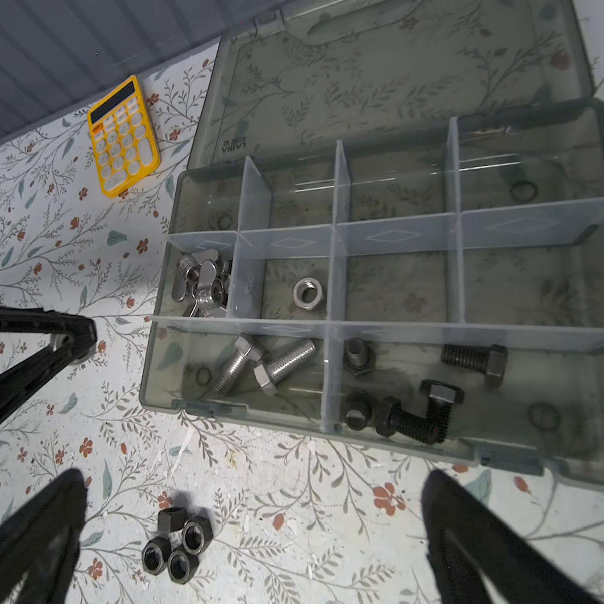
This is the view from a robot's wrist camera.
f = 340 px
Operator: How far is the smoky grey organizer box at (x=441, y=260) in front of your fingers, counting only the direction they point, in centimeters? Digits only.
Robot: 16.9
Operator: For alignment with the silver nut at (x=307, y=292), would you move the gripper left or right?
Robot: right
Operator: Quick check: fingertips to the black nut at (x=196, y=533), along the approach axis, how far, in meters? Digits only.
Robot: 0.098
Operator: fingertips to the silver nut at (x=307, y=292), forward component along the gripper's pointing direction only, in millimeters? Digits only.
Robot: 191
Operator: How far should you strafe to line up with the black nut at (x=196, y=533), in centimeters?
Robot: left by 4.3
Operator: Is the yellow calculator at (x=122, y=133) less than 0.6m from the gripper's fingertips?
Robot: yes
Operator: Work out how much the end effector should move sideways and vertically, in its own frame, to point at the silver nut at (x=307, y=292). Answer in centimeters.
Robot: right by 4.7; down by 3.9
